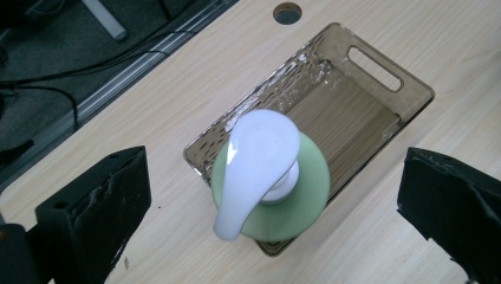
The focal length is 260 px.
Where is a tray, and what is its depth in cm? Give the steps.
Pixel: (350, 103)
Edges: (264, 81), (356, 173)
Span in pixels = sqrt((356 - 264)^2 + (173 - 81)^2) = 130 px
Real span: about 17.0 cm
Depth = focal length * real span / span in pixels = 260 * 17.0 / 130 = 34.0 cm
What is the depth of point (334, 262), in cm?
31.6
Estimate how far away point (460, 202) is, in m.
0.068
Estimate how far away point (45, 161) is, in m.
0.405
